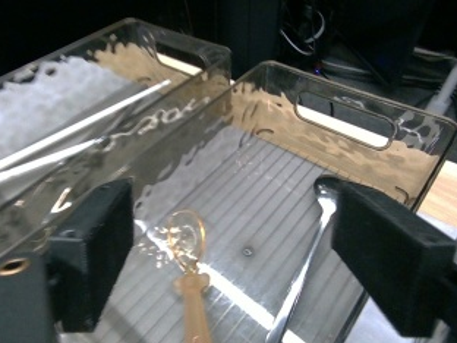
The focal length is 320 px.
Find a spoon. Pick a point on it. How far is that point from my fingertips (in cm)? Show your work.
Where the fingertips would meet: pixel (226, 200), depth: about 11.2 cm
Spoon: pixel (185, 226), depth: about 25.8 cm
Ahead = object depth - fingertip depth = 25.8 - 11.2 = 14.6 cm
Right of the fingertips: about -2.2 cm
Down from the fingertips: about 3.2 cm
Total distance = sqrt(ahead^2 + right^2 + down^2) = sqrt(14.6^2 + (-2.2)^2 + 3.2^2) = 15.1 cm
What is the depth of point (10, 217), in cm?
19.4
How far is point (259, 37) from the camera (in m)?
1.27
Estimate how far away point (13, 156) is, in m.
0.32
